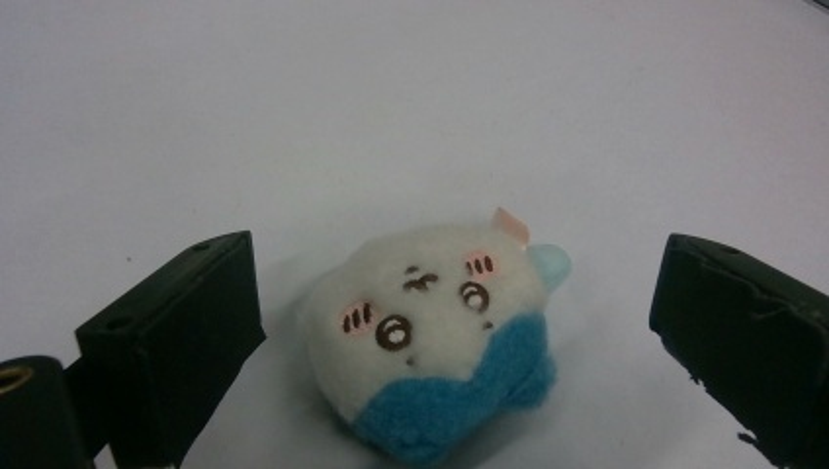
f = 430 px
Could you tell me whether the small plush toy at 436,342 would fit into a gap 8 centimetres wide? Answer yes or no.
Yes.

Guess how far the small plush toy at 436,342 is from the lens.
Roughly 9.7 centimetres.

